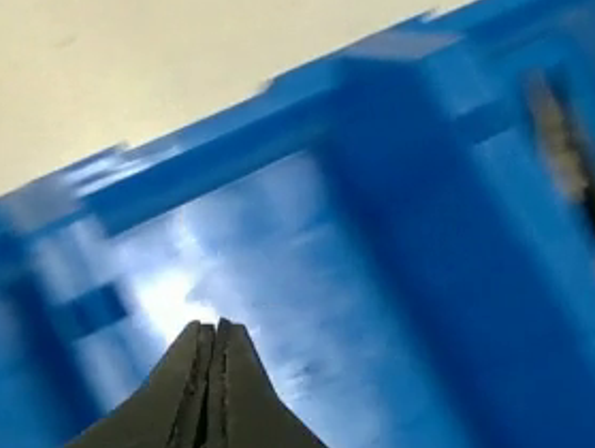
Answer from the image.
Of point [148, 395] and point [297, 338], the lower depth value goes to point [148, 395].
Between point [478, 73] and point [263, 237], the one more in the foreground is point [478, 73].
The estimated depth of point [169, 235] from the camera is 37.7cm.
